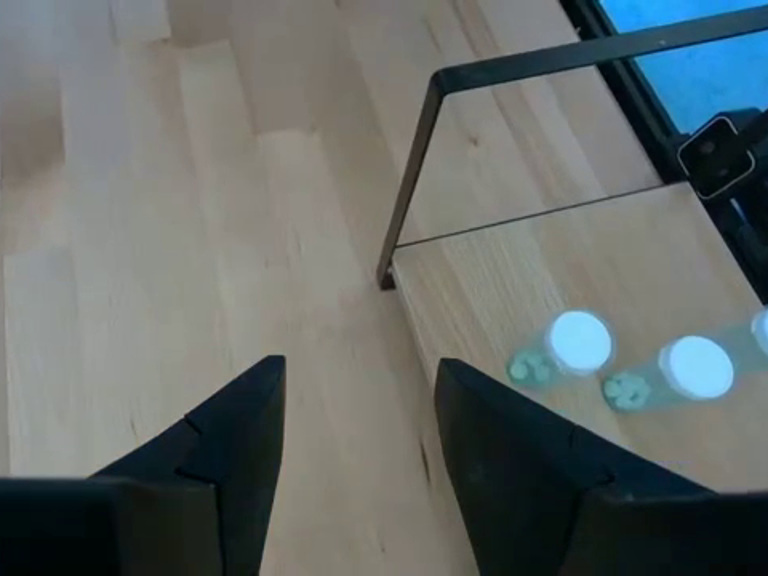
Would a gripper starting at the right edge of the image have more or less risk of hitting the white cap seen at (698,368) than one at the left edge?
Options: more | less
more
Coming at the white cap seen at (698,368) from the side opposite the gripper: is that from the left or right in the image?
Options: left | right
right
